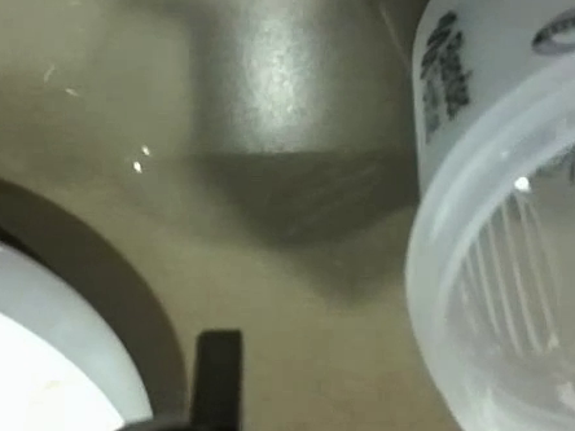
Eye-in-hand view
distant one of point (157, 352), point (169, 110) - Point (157, 352)
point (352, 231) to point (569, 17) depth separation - 0.124 m
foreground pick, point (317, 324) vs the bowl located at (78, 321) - The bowl located at (78, 321)
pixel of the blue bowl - No blue bowl visible
